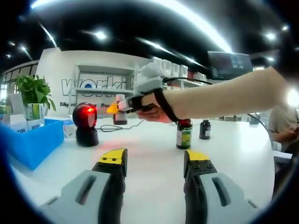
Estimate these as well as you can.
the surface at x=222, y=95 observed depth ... 152 millimetres.
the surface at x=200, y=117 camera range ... 191 millimetres.
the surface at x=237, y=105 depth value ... 136 millimetres.
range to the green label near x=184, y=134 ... 267 millimetres.
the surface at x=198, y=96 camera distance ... 179 millimetres.
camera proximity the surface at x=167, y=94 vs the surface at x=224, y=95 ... The surface at x=224, y=95.
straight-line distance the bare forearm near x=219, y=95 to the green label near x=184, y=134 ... 150 millimetres.
